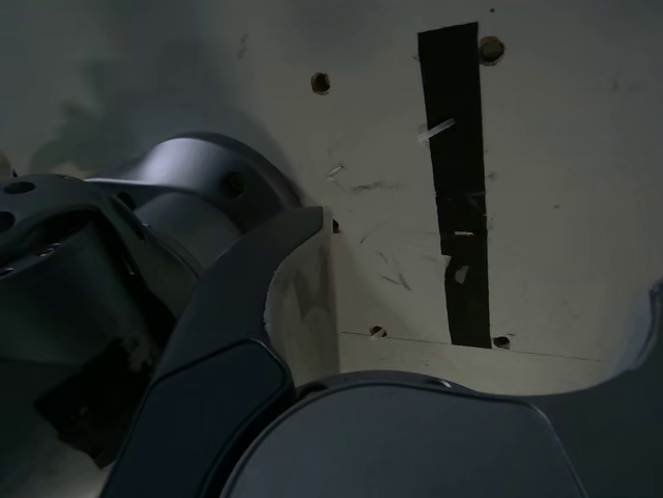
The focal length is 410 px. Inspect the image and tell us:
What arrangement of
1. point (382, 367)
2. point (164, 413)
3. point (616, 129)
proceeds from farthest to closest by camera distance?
point (382, 367), point (616, 129), point (164, 413)

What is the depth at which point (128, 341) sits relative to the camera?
5.45 inches

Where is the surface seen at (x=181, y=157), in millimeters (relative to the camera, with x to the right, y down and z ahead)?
(-72, -45, 197)

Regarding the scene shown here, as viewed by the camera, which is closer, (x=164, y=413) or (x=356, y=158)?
(x=164, y=413)

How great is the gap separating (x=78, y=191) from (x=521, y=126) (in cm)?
15.7

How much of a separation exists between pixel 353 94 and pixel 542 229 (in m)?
0.10

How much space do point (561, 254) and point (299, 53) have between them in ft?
0.45

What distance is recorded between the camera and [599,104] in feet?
0.44

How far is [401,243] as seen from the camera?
0.19 meters

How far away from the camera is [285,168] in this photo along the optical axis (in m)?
0.20

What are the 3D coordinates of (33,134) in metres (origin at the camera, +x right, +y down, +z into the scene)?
(-0.182, -0.071, 0.247)

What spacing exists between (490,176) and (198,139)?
0.442 feet

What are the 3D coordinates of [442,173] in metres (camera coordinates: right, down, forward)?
(0.048, -0.032, 0.168)

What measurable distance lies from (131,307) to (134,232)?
0.089ft

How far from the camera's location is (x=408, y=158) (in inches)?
6.69

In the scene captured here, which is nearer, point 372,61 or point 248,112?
point 372,61

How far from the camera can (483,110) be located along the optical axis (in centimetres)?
14.9

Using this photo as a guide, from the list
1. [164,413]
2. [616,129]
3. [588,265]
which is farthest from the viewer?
[588,265]

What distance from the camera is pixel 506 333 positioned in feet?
0.66

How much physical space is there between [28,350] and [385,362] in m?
0.18

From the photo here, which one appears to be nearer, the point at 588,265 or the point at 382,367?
the point at 588,265

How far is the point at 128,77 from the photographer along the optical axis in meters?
0.20

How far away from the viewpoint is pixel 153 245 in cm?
15.6
